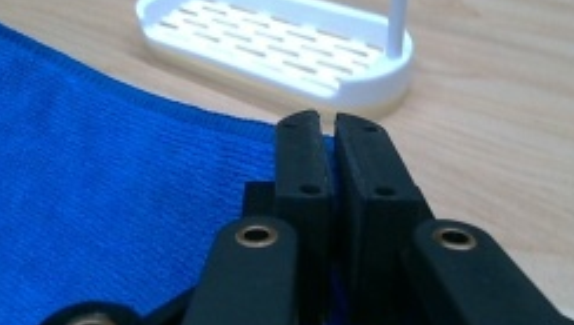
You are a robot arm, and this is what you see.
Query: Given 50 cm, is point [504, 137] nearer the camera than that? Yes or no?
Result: Yes.
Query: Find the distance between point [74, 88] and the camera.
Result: 17.2 cm.
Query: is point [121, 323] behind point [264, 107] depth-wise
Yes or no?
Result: No.
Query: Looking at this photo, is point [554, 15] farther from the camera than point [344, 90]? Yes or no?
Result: Yes.
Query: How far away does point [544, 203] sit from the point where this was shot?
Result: 21.1 cm.
